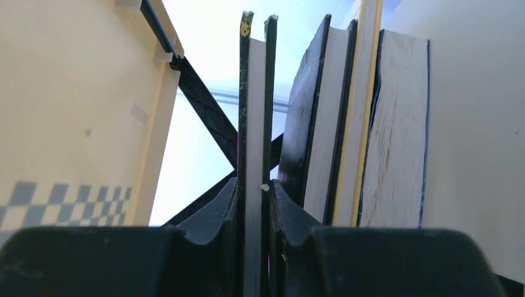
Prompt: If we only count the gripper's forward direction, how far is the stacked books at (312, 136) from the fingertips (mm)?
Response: Moving straight along its axis, the tool tip reaches the level of the stacked books at (312, 136) after 14 mm.

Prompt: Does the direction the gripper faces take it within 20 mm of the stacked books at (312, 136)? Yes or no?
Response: no

